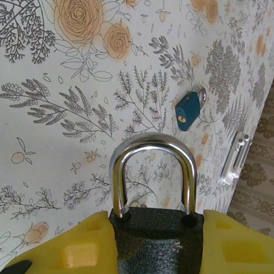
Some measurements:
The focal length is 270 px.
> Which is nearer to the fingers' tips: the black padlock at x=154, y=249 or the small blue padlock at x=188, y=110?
black padlock
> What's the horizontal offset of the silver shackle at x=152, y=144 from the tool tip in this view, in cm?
left by 0.3
